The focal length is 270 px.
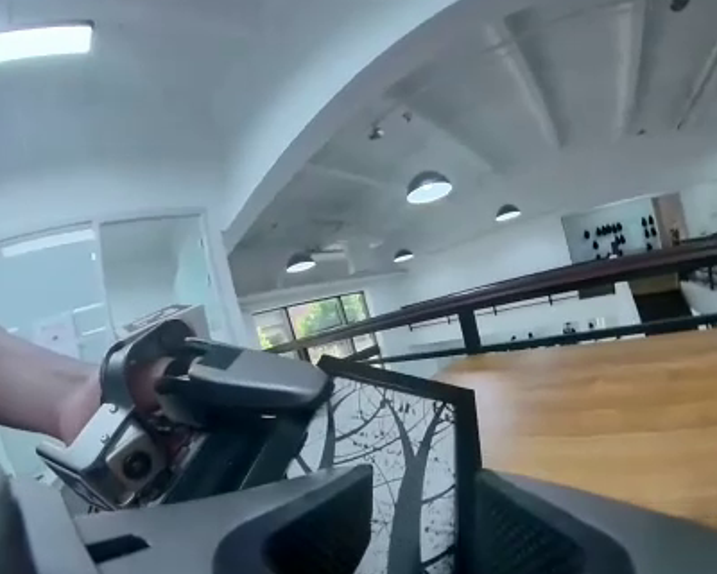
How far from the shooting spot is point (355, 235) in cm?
573.2

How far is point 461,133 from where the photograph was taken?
150.94 inches

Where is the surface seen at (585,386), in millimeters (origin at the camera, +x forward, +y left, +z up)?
(379, -434, -181)

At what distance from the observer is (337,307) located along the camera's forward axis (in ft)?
20.408

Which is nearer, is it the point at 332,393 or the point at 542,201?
the point at 332,393

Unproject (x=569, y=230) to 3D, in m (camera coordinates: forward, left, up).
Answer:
(4.815, -4.469, 1.440)

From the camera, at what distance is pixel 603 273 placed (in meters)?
0.613

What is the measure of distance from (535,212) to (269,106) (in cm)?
538.1

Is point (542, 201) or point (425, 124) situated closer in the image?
point (425, 124)

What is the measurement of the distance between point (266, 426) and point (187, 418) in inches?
2.26

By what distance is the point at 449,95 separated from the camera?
3074mm

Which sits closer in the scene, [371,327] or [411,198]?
[371,327]

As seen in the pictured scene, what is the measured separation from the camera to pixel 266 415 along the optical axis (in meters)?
0.134

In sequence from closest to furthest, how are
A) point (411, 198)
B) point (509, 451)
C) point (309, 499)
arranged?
point (309, 499), point (509, 451), point (411, 198)

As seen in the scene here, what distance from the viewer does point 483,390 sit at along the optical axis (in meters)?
0.549

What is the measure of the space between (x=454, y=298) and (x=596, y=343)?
1.819 ft

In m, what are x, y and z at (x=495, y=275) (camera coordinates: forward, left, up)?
(5.540, -3.012, 0.342)

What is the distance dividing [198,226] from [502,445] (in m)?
2.901

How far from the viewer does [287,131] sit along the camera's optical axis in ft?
5.497

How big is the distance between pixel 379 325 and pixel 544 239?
526.5 cm

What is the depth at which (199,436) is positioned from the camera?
13.6 cm

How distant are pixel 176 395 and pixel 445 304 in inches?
39.88

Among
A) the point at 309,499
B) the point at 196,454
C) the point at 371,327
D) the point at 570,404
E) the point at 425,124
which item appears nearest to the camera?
the point at 309,499
